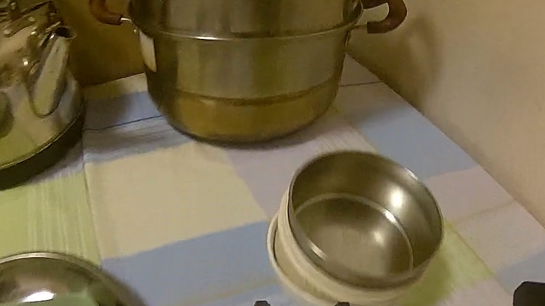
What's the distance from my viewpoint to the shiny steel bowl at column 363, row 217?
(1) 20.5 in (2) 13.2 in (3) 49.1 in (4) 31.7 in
(2)
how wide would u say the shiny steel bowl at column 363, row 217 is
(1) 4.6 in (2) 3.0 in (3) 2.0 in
(1)
